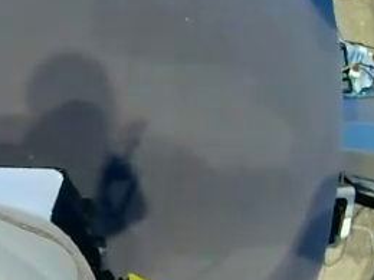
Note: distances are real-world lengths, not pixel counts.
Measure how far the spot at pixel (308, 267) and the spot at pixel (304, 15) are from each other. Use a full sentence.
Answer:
The vector from the spot at pixel (308, 267) to the spot at pixel (304, 15) has a length of 43.3 cm.
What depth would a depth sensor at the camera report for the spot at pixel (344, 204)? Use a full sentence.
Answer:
Relative to the camera, the spot at pixel (344, 204) sits at a depth of 107.8 cm.
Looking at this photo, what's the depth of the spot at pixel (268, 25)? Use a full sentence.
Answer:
The depth of the spot at pixel (268, 25) is 44.0 cm.
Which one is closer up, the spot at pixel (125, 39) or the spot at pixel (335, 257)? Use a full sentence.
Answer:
Between the spot at pixel (125, 39) and the spot at pixel (335, 257), the one that comes first in depth is the spot at pixel (125, 39).
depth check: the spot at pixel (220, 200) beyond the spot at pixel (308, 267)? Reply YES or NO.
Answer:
NO
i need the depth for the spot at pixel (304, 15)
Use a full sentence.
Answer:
From the look of it, the spot at pixel (304, 15) is 46.7 cm from the camera.
